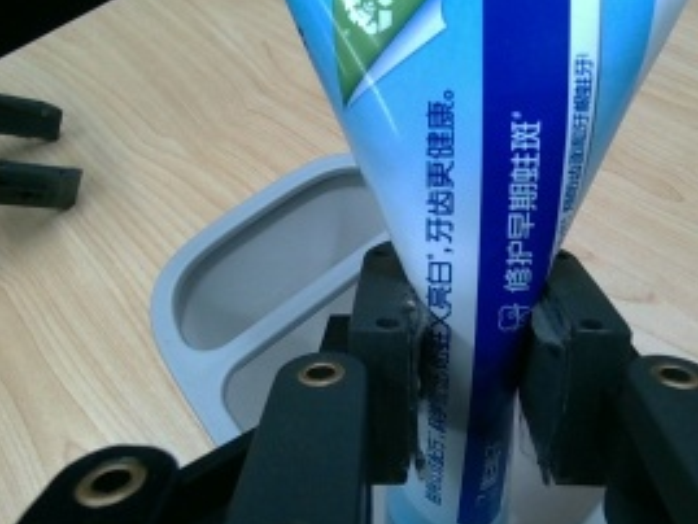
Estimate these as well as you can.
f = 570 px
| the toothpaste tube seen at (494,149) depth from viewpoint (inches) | 2.8 |
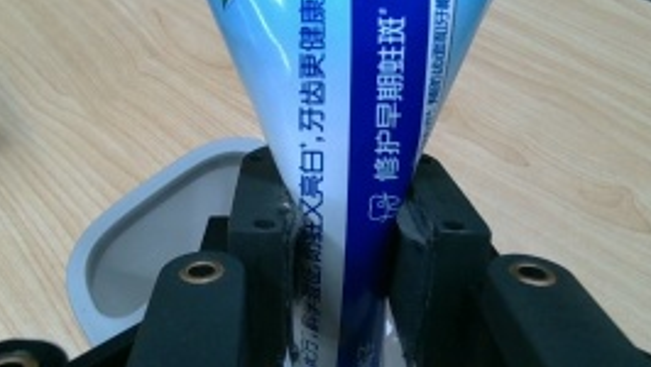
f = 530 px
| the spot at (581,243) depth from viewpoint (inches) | 10.7 |
